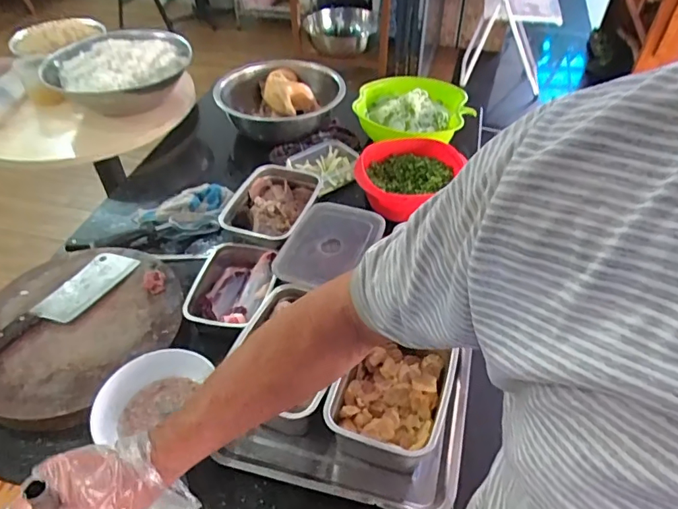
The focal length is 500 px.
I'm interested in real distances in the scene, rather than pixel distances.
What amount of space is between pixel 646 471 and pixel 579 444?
0.034 meters

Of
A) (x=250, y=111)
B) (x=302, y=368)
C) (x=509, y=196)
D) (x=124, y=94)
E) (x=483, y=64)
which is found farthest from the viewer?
(x=483, y=64)

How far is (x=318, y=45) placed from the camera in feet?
7.956

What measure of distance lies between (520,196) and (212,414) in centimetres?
31.9

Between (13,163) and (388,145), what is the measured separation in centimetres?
81.9

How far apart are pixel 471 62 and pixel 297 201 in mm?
1897

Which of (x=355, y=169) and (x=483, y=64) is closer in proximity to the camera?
(x=355, y=169)

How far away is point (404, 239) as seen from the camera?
370 millimetres

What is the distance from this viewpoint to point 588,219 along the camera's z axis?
23.5cm

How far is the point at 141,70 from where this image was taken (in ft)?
3.854

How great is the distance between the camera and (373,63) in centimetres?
262.5

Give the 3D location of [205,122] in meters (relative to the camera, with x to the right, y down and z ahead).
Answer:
(-0.342, -0.337, 1.276)

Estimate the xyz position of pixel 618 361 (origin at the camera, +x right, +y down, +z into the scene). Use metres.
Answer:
(0.118, 0.045, 0.211)

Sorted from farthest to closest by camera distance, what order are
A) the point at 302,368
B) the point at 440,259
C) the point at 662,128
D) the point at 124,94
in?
the point at 124,94 > the point at 302,368 > the point at 440,259 > the point at 662,128

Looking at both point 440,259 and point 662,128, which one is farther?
point 440,259

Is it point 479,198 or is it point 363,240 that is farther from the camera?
point 363,240

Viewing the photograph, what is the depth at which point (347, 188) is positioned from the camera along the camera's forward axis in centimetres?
112.0

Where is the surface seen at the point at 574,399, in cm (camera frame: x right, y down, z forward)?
(11.3, 7.0, 24.0)

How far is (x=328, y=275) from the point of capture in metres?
0.803

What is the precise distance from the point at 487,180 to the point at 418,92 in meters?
0.977

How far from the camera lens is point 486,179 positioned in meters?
0.286

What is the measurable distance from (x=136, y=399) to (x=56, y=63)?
88.0 cm

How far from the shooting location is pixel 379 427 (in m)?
0.683
